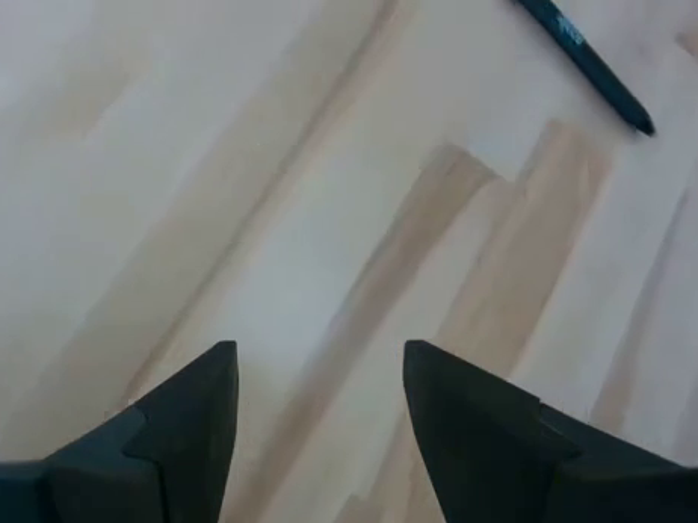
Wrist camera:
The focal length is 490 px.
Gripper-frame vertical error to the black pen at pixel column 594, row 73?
It's 70 millimeters up.
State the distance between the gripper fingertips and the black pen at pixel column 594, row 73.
The black pen at pixel column 594, row 73 is 251 millimeters away.
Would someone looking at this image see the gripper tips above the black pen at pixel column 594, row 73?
No.
